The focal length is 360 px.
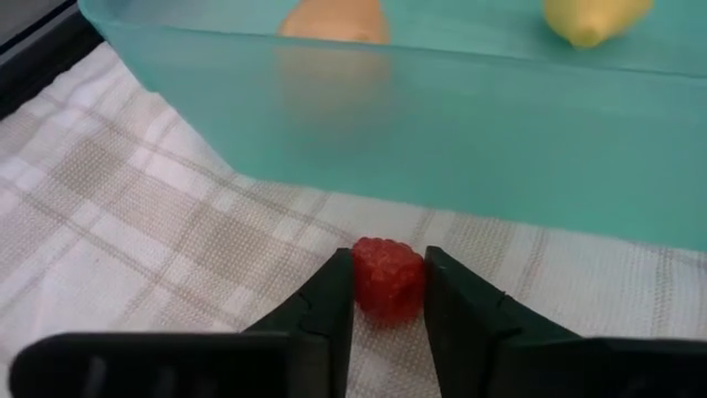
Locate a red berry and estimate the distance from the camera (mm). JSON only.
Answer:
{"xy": [388, 278], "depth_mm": 95}

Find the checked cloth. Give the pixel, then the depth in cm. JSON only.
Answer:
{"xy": [132, 231], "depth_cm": 12.6}

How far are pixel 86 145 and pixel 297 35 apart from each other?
102mm

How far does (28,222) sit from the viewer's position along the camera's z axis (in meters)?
0.130

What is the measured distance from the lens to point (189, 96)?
0.310 ft

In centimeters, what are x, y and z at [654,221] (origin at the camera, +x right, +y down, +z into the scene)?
(8.5, 0.5, 10.1)

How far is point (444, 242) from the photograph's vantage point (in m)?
0.116

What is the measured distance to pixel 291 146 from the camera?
0.354 feet

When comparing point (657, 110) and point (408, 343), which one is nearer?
point (657, 110)

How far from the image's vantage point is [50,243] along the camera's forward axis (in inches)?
4.92

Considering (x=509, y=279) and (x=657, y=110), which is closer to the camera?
(x=657, y=110)

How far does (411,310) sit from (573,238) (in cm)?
6.0

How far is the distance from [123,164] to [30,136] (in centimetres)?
5.2

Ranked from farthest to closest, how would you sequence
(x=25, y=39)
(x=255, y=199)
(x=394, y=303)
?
(x=25, y=39) → (x=255, y=199) → (x=394, y=303)

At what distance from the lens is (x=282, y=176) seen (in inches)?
5.01

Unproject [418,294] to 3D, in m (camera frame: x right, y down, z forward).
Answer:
(0.017, 0.025, 0.098)

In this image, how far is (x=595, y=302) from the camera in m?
0.104

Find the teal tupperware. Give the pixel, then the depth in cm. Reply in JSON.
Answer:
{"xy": [443, 122], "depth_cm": 8.3}

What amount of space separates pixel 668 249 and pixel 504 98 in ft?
0.286

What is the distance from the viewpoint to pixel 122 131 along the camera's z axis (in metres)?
0.151
